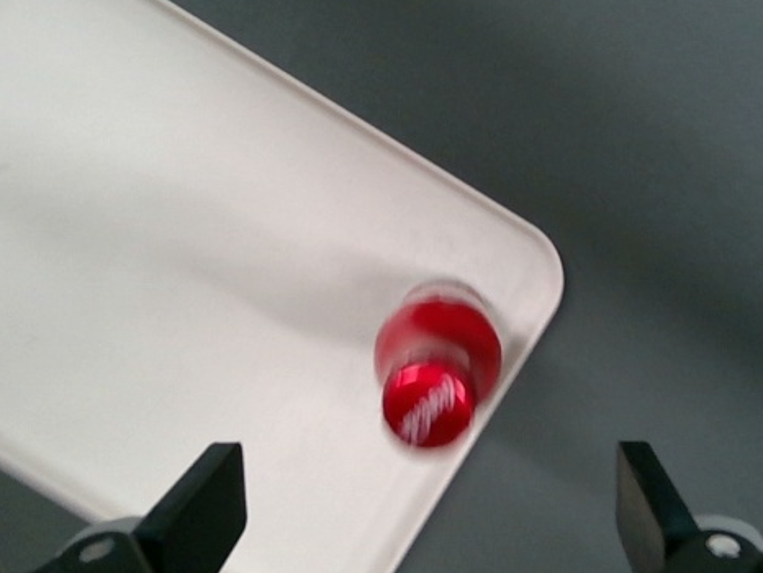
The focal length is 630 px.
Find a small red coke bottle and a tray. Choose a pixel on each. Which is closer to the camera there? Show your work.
Small red coke bottle: at (439, 351), depth ≈ 19.5 cm
Tray: at (177, 244), depth ≈ 35.9 cm
Depths: 19.5 < 35.9
Closer: small red coke bottle
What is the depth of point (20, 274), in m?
0.357
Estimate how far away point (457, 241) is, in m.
0.362
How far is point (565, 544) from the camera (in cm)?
36.8
